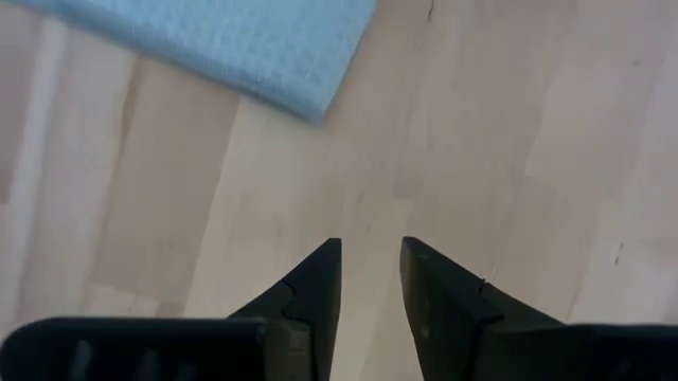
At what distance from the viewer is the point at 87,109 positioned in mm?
164

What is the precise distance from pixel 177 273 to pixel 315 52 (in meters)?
0.129

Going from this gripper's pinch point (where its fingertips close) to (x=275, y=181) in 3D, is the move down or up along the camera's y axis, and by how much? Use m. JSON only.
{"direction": "up", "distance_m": 0.025}

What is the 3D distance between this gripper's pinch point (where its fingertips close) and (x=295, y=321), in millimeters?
56

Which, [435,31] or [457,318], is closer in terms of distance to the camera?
[457,318]

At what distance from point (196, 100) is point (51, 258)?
0.355ft

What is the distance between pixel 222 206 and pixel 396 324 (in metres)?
0.106

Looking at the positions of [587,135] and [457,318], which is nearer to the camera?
[457,318]

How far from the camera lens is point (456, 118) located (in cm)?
16.8

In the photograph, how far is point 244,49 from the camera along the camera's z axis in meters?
0.163

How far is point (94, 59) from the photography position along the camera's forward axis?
0.162m

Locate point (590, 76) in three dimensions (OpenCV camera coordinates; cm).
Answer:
(12.3, -5.8, 16.8)

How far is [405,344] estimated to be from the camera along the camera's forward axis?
0.580 ft

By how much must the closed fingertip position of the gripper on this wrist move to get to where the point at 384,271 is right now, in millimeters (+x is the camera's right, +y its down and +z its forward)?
(11, 20, 64)

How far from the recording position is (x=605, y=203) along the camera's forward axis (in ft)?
0.567

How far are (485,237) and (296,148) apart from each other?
10.5 cm

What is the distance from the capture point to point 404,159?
16.9cm

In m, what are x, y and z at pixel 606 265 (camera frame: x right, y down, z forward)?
(0.137, 0.037, 0.175)

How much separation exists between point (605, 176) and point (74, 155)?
0.264 m

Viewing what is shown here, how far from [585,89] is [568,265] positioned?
8.9 cm

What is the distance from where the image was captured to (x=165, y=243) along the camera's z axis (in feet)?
0.558

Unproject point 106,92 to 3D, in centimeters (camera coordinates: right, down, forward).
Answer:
(-11.3, -4.9, 16.3)

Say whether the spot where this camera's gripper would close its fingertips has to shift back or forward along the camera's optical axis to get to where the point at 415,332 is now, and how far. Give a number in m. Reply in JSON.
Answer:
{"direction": "back", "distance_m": 0.019}

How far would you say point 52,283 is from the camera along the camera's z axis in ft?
0.559

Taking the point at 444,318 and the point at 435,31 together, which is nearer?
the point at 444,318
